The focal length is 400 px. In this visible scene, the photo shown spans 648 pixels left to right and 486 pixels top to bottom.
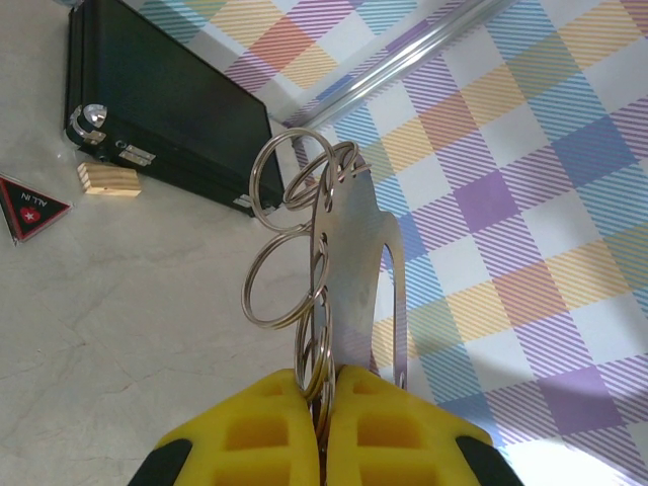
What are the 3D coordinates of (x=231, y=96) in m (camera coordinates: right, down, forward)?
(-0.130, -0.220, 0.592)

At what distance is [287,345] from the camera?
0.568m

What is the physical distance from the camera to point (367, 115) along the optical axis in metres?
0.862

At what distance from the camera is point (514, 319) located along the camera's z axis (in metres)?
0.673

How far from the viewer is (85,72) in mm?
402

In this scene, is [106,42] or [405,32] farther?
[405,32]

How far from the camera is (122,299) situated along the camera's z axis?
0.392 meters

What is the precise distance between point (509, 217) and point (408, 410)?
70.3 cm

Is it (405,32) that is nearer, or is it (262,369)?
(262,369)

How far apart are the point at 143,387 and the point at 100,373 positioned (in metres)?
0.042

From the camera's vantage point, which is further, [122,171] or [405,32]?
[405,32]

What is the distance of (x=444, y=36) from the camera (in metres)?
0.757

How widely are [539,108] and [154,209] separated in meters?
0.643

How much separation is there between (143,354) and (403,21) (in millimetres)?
715

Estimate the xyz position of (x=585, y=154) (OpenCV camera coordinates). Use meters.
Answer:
(0.434, -0.146, 0.638)

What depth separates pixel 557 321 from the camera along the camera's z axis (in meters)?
0.640

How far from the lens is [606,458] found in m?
0.592

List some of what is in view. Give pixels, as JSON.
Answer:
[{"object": "keyring", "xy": [349, 253]}]
